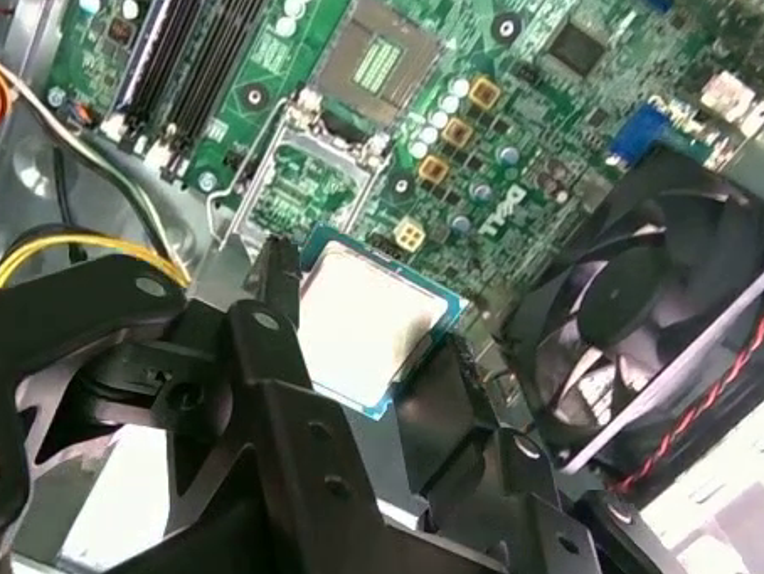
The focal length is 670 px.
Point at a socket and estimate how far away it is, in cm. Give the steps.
Position in the image: (377, 53)
Edge pixels: (335, 34), (422, 86)
Size in pixels = sqrt((422 - 335)^2 + (86 - 34)^2) = 101 px
Physical size ≈ 4.1 cm
Depth = focal length * physical size / size in pixels = 670 * 4.1 / 101 = 27.2 cm
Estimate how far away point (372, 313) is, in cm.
14.7
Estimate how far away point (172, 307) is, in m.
0.105
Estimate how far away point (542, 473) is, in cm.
11.4
